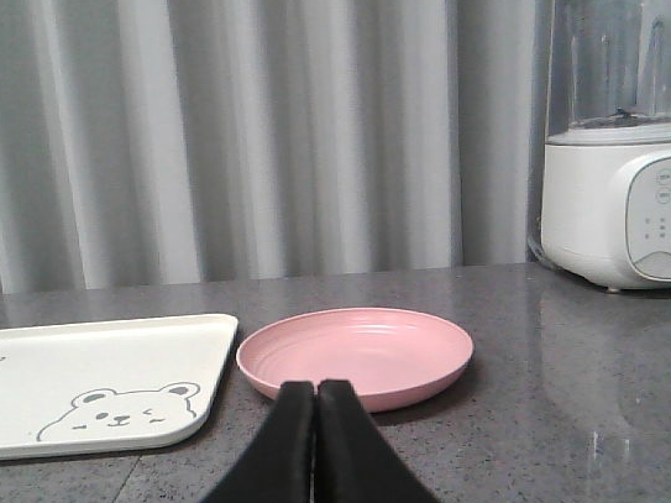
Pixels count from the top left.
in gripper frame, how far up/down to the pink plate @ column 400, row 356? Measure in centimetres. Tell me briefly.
It's 18.9 cm down in the gripper's frame.

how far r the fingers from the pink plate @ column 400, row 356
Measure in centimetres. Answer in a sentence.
The gap from the gripper tips to the pink plate @ column 400, row 356 is around 42.3 cm.

